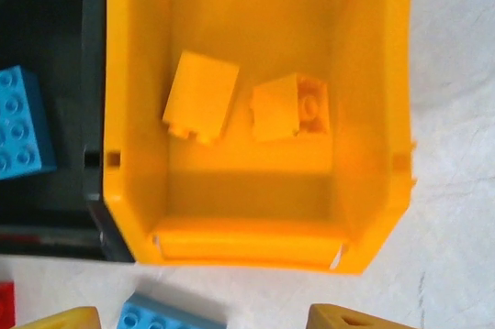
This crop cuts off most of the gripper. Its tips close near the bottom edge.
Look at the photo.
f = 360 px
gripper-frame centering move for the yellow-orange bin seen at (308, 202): 6.4 cm to the right / 2.9 cm down
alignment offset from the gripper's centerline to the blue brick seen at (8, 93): 11.4 cm to the left / 3.0 cm up
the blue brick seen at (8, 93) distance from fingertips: 19.0 cm
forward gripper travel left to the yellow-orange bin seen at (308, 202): 12.0 cm
